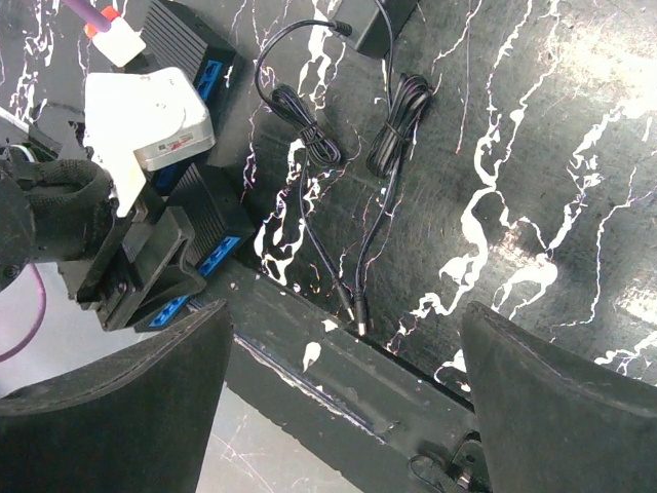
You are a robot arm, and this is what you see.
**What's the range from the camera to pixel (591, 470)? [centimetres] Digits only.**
6.6

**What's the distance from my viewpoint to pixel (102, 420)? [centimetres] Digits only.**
7.3

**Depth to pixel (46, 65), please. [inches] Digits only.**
18.0

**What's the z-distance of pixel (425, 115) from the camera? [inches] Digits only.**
10.7

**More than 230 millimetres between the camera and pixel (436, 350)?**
yes

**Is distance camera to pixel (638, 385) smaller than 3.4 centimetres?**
no

